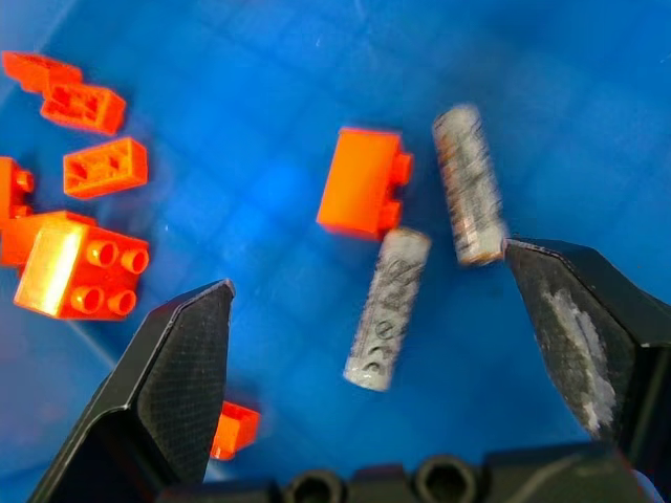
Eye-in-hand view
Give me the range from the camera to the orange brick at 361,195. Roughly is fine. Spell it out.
One hundred thirty millimetres
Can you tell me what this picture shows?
A black two-fingered gripper is over a blue surface scattered with orange toy bricks and two narrow grey pieces.
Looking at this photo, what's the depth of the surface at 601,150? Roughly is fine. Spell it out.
One hundred thirty-one millimetres
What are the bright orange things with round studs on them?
They are toy building bricks.
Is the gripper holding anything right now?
No, its fingers are open with nothing gripped between them, though the right one is very near or touching the end of a grey piece.
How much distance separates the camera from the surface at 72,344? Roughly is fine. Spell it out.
One hundred sixty-five millimetres
